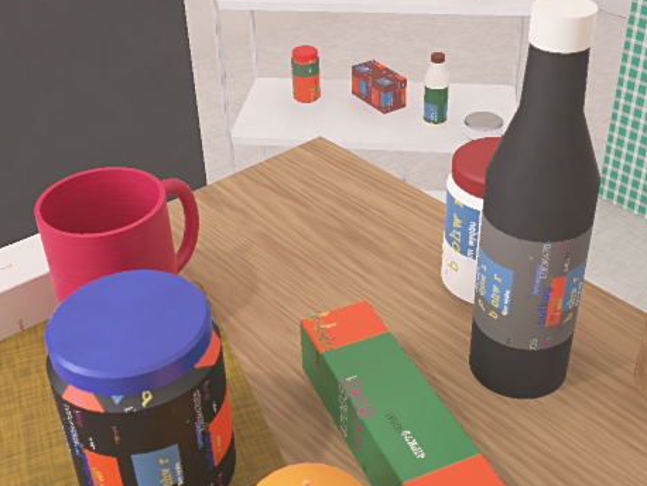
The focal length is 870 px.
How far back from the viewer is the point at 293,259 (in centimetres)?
63.8

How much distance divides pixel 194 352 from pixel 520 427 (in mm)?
207

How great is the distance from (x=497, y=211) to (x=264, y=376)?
18.3cm

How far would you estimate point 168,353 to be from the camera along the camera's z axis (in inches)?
15.52

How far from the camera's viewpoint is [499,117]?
1.86m

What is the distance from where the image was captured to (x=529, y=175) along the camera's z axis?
17.19 inches

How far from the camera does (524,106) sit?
43.2 cm

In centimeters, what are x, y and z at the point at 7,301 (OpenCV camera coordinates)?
(-20.5, 3.8, 56.4)

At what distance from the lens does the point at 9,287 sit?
22.08 inches

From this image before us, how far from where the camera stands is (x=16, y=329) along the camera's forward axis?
0.58m

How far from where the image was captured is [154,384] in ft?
1.29

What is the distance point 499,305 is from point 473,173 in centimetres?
9.3

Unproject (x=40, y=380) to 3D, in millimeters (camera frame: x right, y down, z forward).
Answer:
(-176, 86, 542)

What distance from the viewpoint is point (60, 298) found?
528 millimetres

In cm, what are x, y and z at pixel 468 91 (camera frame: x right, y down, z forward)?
(34.4, -36.0, 205.1)
